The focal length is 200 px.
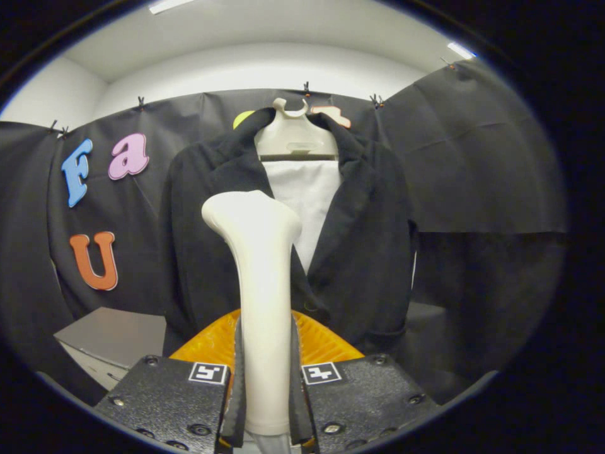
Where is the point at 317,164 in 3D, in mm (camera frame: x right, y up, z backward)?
(25, 109, -295)

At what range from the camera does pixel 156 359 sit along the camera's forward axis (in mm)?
51

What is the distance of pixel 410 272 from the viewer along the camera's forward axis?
308 millimetres

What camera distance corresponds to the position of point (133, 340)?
0.30m

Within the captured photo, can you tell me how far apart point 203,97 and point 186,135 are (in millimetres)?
246

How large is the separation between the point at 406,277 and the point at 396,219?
0.11 m

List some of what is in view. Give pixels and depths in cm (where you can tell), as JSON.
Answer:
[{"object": "white panel", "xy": [308, 195], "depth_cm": 28.9}, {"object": "black jacket", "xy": [365, 252], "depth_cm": 28.5}, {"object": "pale hanger", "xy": [295, 135]}, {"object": "white garment steamer", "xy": [261, 277], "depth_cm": 11.9}]

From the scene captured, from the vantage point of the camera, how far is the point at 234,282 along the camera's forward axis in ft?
0.79

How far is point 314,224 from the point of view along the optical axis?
284mm

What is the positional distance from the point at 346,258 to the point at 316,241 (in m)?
0.05

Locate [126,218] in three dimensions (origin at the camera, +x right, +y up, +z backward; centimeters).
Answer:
(-67.6, 4.3, -57.2)

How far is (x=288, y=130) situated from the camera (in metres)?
0.30

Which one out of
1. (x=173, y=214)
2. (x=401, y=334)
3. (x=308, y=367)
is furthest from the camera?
(x=401, y=334)

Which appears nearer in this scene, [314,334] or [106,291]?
[314,334]

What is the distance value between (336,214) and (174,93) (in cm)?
99.1

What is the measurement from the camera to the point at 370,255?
287 millimetres

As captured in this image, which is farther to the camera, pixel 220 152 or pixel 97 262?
pixel 97 262

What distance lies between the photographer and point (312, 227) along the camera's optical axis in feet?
0.93
